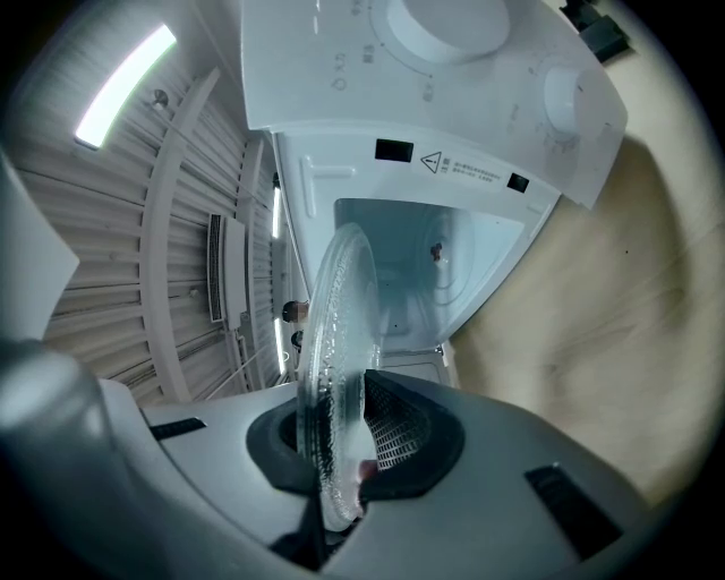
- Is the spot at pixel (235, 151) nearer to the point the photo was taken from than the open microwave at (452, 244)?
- no
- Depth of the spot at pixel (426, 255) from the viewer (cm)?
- 35.2 cm
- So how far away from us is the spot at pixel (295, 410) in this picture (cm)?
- 6.1 cm
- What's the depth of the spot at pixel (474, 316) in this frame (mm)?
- 260 mm
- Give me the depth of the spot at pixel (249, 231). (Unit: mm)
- 2561 mm
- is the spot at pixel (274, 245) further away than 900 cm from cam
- no
